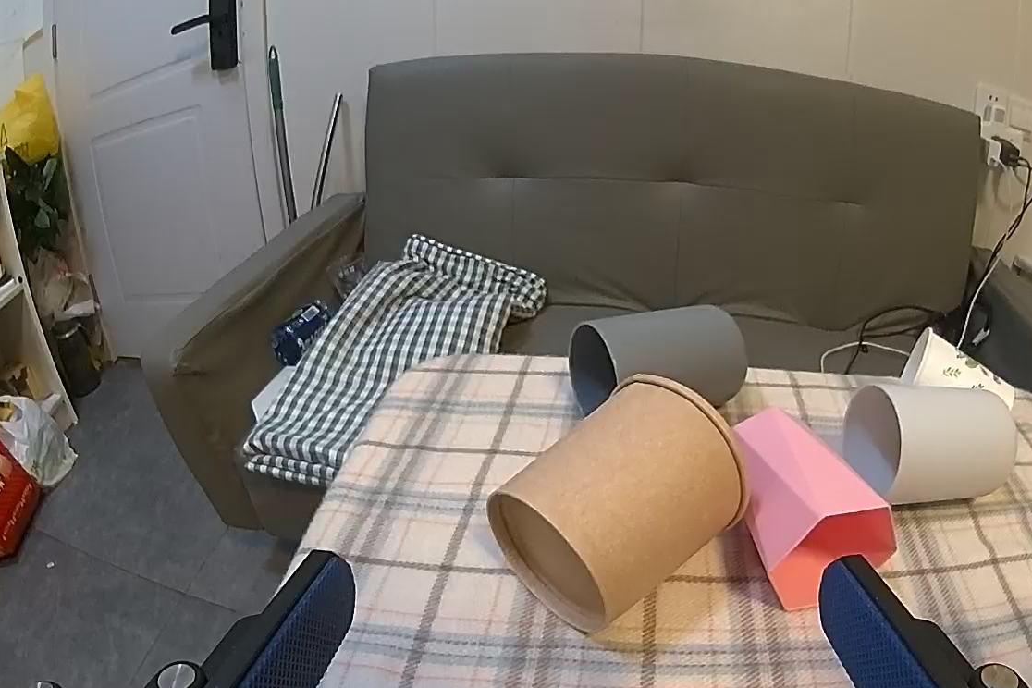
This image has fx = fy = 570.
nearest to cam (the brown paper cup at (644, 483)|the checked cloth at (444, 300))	the brown paper cup
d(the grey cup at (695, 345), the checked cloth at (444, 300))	61.2 centimeters
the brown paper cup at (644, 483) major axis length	11.6 centimeters
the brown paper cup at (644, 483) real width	7.4 centimeters
